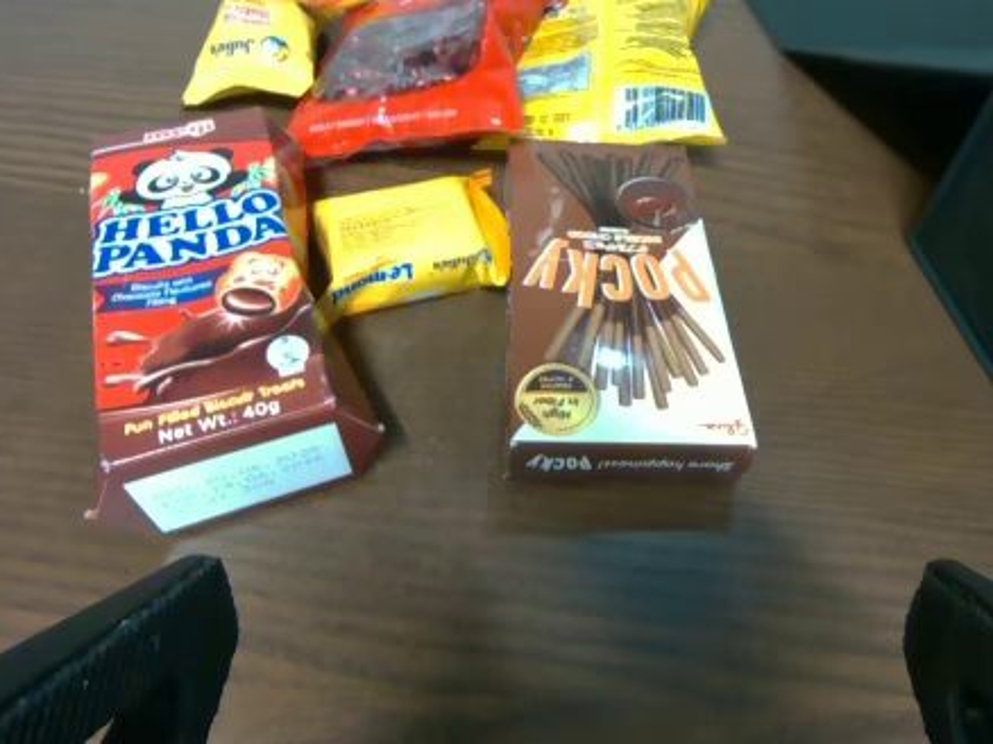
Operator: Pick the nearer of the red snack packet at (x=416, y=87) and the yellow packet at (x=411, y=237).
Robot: Between the red snack packet at (x=416, y=87) and the yellow packet at (x=411, y=237), the lens is nearest to the yellow packet.
